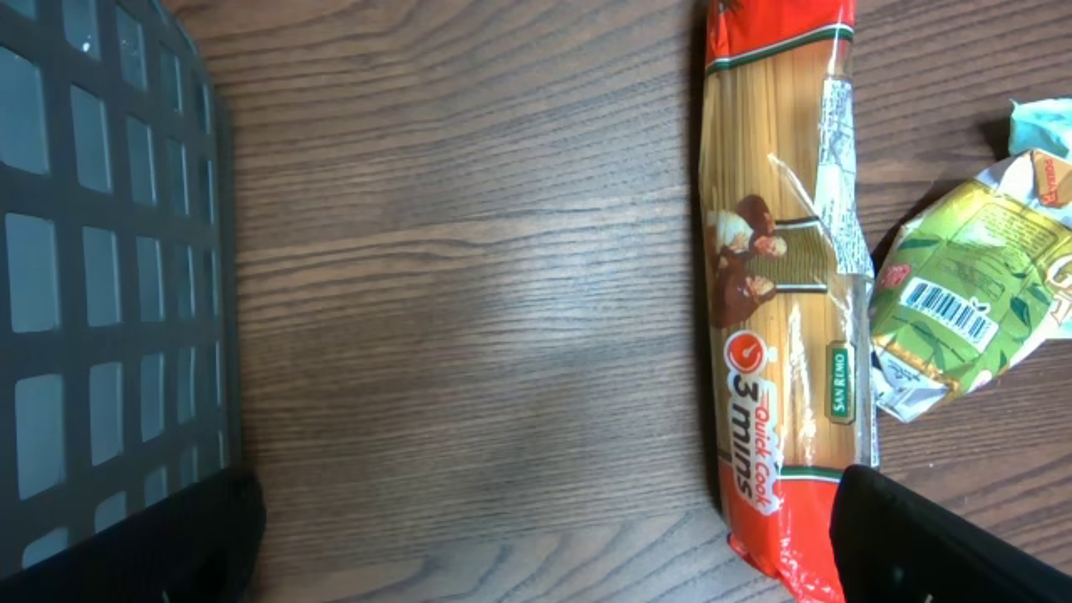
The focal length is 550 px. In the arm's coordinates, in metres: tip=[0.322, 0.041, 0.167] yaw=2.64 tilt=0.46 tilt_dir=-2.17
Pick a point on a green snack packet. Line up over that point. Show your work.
Green snack packet: pixel (974, 287)
Going straight down, the gripper lands at: (517, 373)
Offset right in the image ≈ 0.199 m
Offset up in the image ≈ 0.044 m
Image right, in the arm's axes = (cos(yaw), sin(yaw)) = (cos(2.64), sin(2.64)) = (-0.877, 0.481)
Image up, in the arm's axes = (-sin(yaw), cos(yaw)) = (-0.481, -0.877)
Move = offset right × image right + offset up × image up = 0.199 × (-0.877, 0.481) + 0.044 × (-0.481, -0.877) = (-0.196, 0.057) m
Goal = tip + move = (0.322, 0.041) + (-0.196, 0.057) = (0.126, 0.098) m
Length of the move = √((-0.196)² + 0.057²) = 0.204 m
Already lined up (within 0.02 m)? 0.204 ≥ 0.02, so no
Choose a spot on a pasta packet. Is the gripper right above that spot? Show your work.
Pasta packet: pixel (791, 275)
Going straight down, the gripper lands at: (517, 373)
Offset right in the image ≈ 0.110 m
Offset up in the image ≈ 0.047 m
Image right, in the arm's axes = (cos(yaw), sin(yaw)) = (cos(2.64), sin(2.64)) = (-0.877, 0.481)
Image up, in the arm's axes = (-sin(yaw), cos(yaw)) = (-0.481, -0.877)
Move = offset right × image right + offset up × image up = 0.110 × (-0.877, 0.481) + 0.047 × (-0.481, -0.877) = (-0.119, 0.012) m
Goal = tip + move = (0.322, 0.041) + (-0.119, 0.012) = (0.203, 0.053) m
Length of the move = √((-0.119)² + 0.012²) = 0.120 m
Lined up (within 0.02 m)? 0.120 ≥ 0.02, so no
